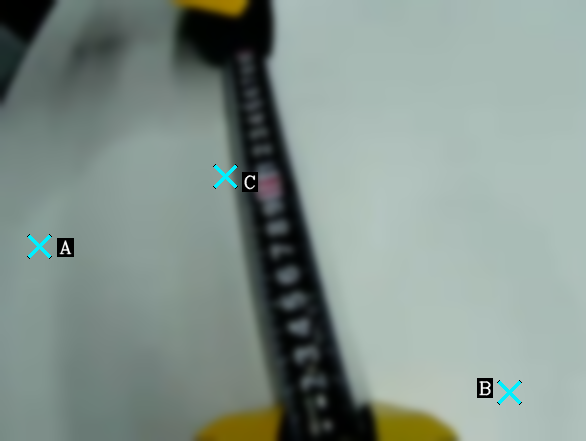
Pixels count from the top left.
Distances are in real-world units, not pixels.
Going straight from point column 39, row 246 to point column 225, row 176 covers 10.8 cm.
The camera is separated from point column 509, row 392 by 11.9 cm.
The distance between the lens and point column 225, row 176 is 17.3 cm.
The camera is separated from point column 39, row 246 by 16.4 cm.
